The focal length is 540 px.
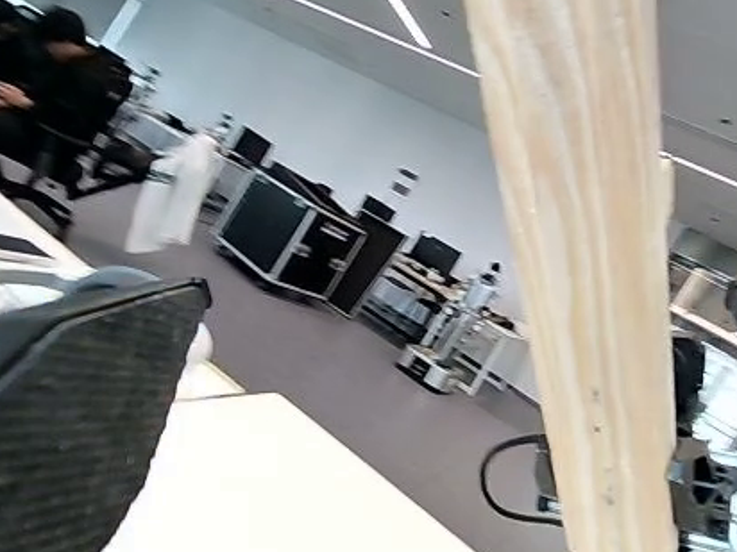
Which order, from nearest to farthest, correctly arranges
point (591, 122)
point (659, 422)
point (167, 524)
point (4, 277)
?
1. point (591, 122)
2. point (659, 422)
3. point (167, 524)
4. point (4, 277)

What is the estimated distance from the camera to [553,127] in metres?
0.118

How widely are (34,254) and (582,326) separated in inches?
37.94

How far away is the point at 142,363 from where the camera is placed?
81mm

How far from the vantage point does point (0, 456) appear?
0.192 feet

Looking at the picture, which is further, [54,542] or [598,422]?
[598,422]

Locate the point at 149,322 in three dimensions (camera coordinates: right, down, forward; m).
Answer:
(-0.030, 0.006, 0.083)

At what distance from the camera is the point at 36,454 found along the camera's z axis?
6.3cm

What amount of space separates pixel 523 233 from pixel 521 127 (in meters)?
0.027

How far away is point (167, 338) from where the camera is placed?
0.088m

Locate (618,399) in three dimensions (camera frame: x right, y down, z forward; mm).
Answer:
(76, 38, 157)

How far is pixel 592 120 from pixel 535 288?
55 mm

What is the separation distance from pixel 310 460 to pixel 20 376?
71.5 cm

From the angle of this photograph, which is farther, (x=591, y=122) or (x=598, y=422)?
(x=598, y=422)

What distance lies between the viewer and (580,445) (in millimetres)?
168

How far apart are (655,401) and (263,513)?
51.9 cm

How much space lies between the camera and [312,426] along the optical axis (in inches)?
32.63

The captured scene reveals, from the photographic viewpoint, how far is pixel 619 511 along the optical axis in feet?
0.560

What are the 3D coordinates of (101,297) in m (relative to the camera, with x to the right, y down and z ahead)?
(-0.033, 0.003, 0.075)

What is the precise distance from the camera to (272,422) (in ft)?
2.579

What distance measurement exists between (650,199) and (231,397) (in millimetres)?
752

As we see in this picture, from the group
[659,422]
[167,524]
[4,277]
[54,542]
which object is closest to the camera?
[54,542]
